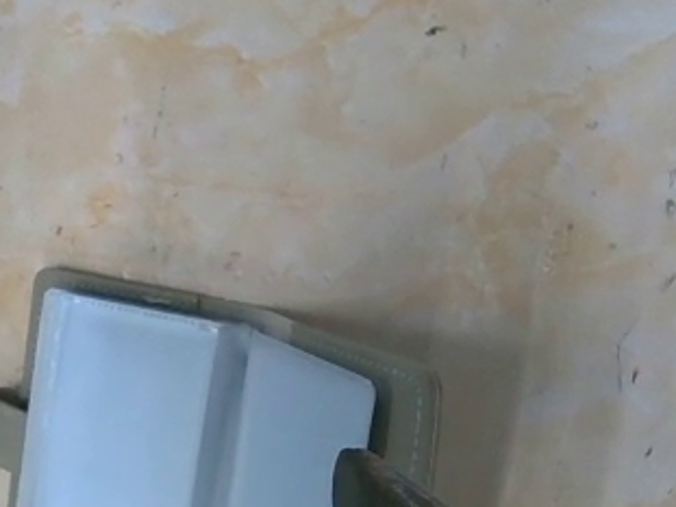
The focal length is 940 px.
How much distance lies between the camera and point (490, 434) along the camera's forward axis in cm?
25.3

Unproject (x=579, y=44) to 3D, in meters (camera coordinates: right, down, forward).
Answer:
(0.057, -0.050, 0.249)

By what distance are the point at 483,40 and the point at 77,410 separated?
0.15m

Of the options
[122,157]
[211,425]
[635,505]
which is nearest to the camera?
[635,505]

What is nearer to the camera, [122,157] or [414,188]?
[414,188]

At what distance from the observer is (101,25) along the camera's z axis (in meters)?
0.29

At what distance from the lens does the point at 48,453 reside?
0.28m

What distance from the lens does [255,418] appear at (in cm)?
25.4

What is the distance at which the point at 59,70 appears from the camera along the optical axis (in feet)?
0.97

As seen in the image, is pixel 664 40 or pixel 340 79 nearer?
pixel 664 40

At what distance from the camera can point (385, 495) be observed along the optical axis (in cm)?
12.3

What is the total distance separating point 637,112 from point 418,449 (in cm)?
9.8

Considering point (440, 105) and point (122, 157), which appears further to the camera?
point (122, 157)

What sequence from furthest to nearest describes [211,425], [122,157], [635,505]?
[122,157]
[211,425]
[635,505]

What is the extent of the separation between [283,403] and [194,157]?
0.08m

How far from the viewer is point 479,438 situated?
0.832ft

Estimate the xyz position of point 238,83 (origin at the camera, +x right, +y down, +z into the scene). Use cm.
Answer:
(-3.0, -4.9, 27.7)

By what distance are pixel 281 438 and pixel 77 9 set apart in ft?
0.50

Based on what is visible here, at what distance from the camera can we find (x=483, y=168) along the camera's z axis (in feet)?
0.84

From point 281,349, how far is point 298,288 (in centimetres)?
2.7

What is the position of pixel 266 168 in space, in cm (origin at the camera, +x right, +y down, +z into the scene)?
(-2.1, -2.4, 27.4)

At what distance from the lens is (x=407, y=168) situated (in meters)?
0.26

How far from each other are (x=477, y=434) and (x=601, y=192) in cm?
6.8
